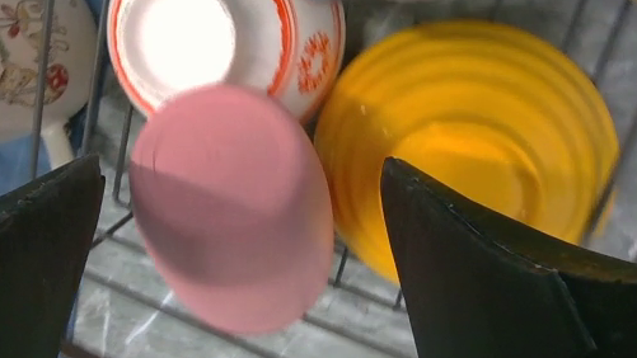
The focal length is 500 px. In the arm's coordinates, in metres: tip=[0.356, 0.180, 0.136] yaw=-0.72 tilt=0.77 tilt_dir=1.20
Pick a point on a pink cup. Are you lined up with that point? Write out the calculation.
Pink cup: pixel (230, 189)
Where the gripper would land if lowered straight down: (238, 169)
Error right in the image: about 0.001 m
Error up in the image: about -0.003 m
Image right, in the arm's axes = (cos(yaw), sin(yaw)) = (cos(-0.72), sin(-0.72)) = (0.752, -0.659)
Image up, in the arm's axes = (-sin(yaw), cos(yaw)) = (0.659, 0.752)
Move = error right * image right + error up * image up = 0.001 * (0.752, -0.659) + (-0.003) * (0.659, 0.752) = (-0.001, -0.003) m
Target = tip + move = (0.356, 0.180) + (-0.001, -0.003) = (0.355, 0.177) m
Distance to move = sqrt((-0.001)^2 + (-0.003)^2) = 0.003 m
Lined up (within 0.02 m)? 0.003 < 0.02, so yes
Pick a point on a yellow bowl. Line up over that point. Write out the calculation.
Yellow bowl: pixel (471, 100)
Where the gripper would land if lowered straight down: (238, 169)
Error right in the image: about 0.067 m
Error up in the image: about 0.016 m
Image right, in the arm's axes = (cos(yaw), sin(yaw)) = (cos(-0.72), sin(-0.72)) = (0.752, -0.659)
Image up, in the arm's axes = (-sin(yaw), cos(yaw)) = (0.659, 0.752)
Move = error right * image right + error up * image up = 0.067 * (0.752, -0.659) + 0.016 * (0.659, 0.752) = (0.061, -0.032) m
Target = tip + move = (0.356, 0.180) + (0.061, -0.032) = (0.417, 0.148) m
Distance to move = sqrt(0.061^2 + (-0.032)^2) = 0.069 m
Lined up before moving (within 0.02 m)? 0.069 >= 0.02, so no
